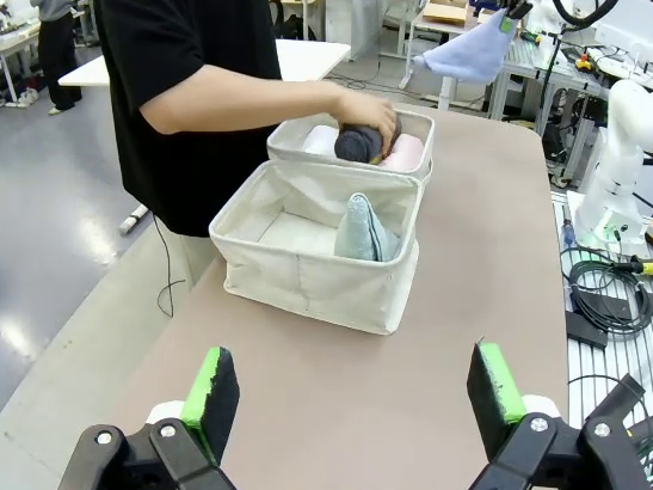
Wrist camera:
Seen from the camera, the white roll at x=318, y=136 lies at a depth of 89 centimetres.
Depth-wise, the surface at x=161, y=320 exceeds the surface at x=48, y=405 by 35 centimetres.
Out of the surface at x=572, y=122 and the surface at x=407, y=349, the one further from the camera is the surface at x=572, y=122.
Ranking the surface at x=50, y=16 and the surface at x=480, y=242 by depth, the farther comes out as the surface at x=50, y=16.
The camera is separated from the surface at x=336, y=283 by 57 centimetres.
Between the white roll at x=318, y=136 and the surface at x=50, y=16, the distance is 329 centimetres.
